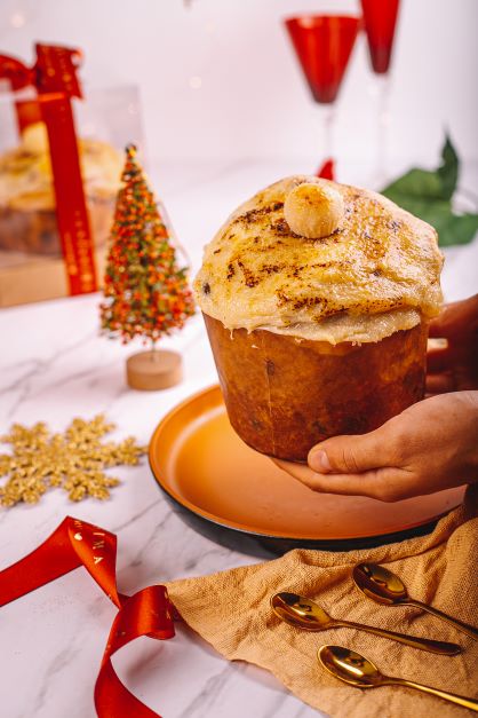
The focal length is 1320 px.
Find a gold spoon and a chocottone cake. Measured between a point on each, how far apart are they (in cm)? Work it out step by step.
Gold spoon: pixel (324, 622), depth ≈ 81.5 cm
Chocottone cake: pixel (320, 265), depth ≈ 86.2 cm
Offset across the image ≈ 22.4 cm
Depth offset = 86.2 - 81.5 = 4.7 cm
Distance = sqrt(offset across the image^2 + depth offset^2) = sqrt(22.4^2 + 4.7^2) = 22.9 cm
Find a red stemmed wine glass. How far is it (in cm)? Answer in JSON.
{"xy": [324, 58], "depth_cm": 148.6}
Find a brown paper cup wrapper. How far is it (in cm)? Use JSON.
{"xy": [313, 386], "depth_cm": 88.0}
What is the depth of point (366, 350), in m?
0.866
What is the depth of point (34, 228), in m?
1.395
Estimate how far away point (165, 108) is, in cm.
200.2
